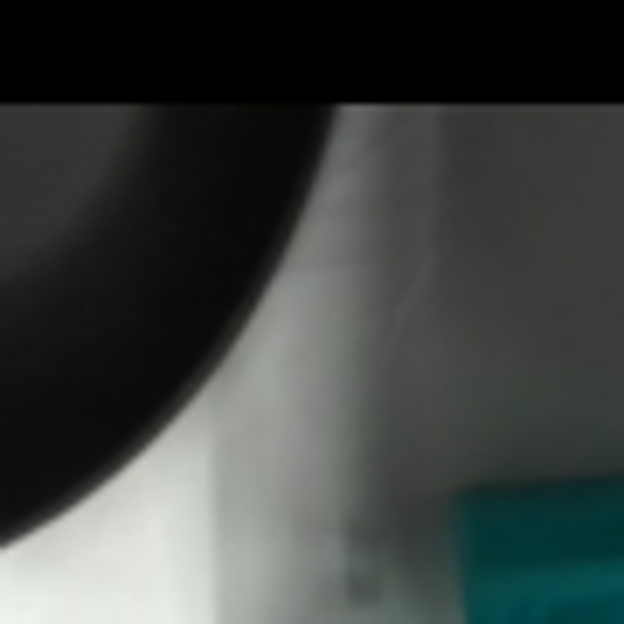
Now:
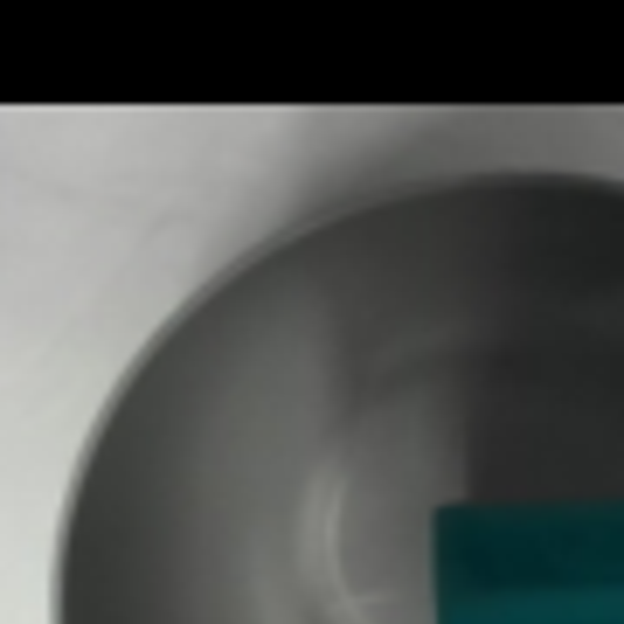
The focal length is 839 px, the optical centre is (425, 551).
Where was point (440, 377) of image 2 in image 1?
out of view
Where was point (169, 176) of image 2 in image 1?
out of view
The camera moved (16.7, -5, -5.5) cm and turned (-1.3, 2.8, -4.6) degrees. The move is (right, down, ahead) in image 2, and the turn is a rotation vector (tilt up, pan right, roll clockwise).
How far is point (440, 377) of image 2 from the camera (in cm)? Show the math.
Same point in image 1: out of view, so can't triangulate
Depth ≈ 20.7 cm
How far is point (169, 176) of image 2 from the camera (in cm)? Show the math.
Same point in image 1: out of view, so can't triangulate
Depth ≈ 19.3 cm
